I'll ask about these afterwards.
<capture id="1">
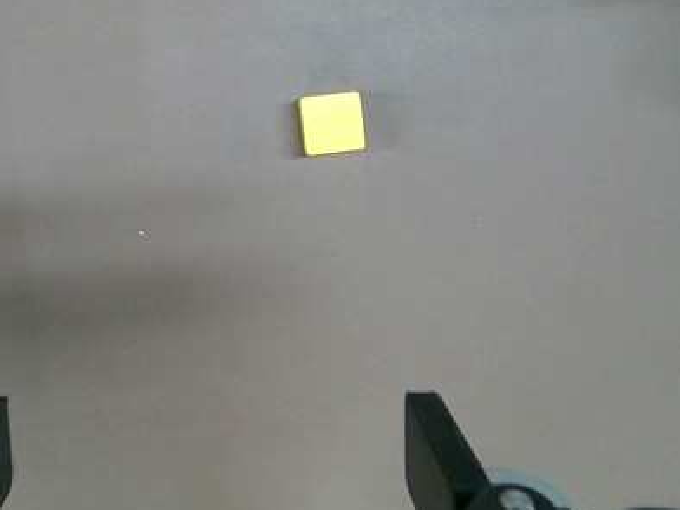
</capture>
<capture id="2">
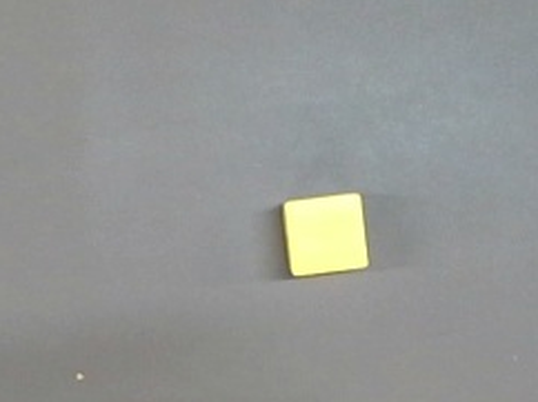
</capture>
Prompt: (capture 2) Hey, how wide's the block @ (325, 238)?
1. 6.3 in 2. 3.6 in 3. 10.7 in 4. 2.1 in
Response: 4

